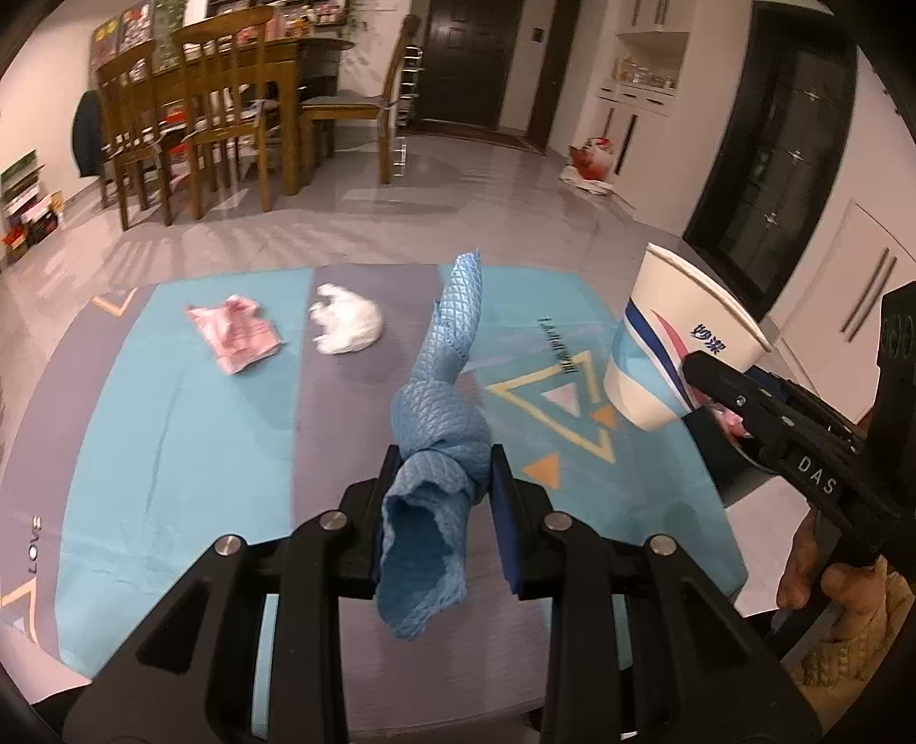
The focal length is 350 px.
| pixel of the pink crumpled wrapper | x=238, y=332 |
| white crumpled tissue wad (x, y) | x=347, y=327 |
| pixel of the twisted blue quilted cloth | x=444, y=412 |
